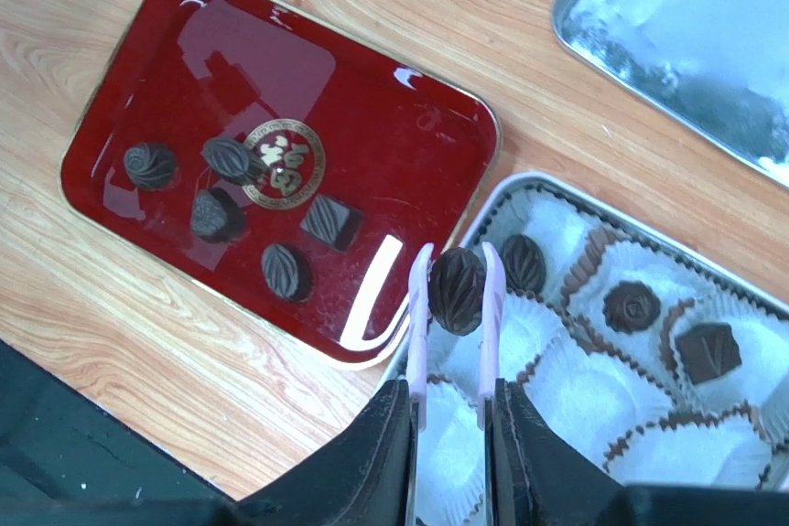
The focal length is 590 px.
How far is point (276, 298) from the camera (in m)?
0.348
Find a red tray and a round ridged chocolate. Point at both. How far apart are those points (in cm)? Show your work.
Red tray: pixel (229, 65), depth ≈ 36.1 cm
Round ridged chocolate: pixel (151, 166), depth ≈ 35.1 cm
Difference across the image ≈ 7.8 cm
Depth difference = 36.1 - 35.1 = 1.0 cm
Total distance = √(difference across the image² + depth difference²) = √(7.8² + 1.0²) = 7.9 cm
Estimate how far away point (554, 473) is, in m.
0.086
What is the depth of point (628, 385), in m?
0.296
